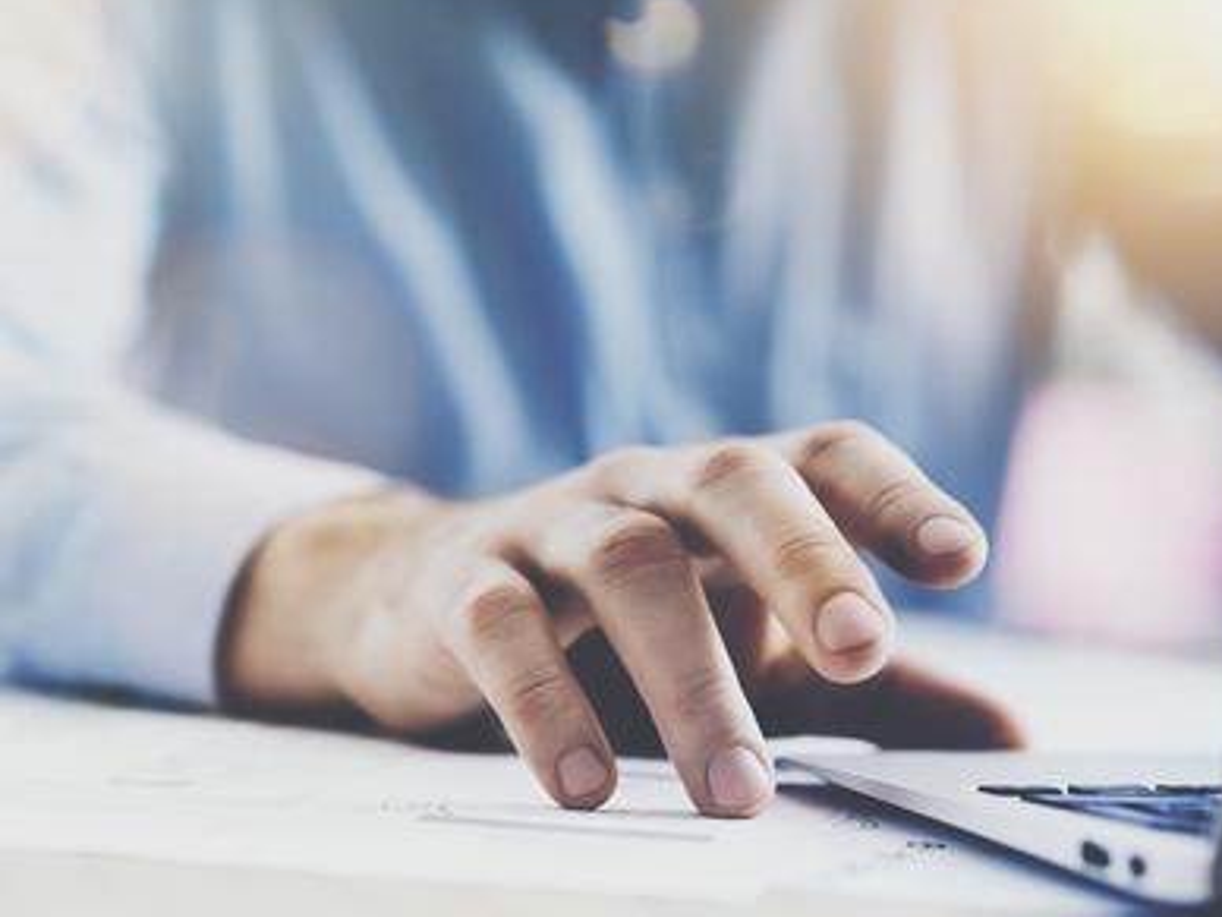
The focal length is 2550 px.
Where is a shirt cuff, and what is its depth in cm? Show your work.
Pixel: (165, 553)
Endpoints: (48, 682), (259, 445)
Span in pixels = sqrt((259 - 48)**2 + (682 - 445)**2) = 317 px
True span ~ 8.0 cm
Depth = focal length * true span / span in pixels = 2550 * 8.0 / 317 = 64.4 cm
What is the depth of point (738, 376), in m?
0.91
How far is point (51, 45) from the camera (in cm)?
85.8
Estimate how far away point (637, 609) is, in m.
0.49
